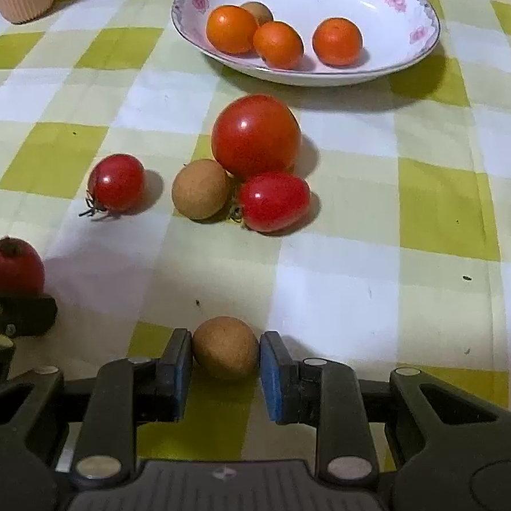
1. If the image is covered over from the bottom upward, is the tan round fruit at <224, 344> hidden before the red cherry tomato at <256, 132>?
Yes.
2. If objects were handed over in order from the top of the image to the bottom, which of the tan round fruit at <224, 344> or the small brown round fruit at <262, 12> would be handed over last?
The tan round fruit.
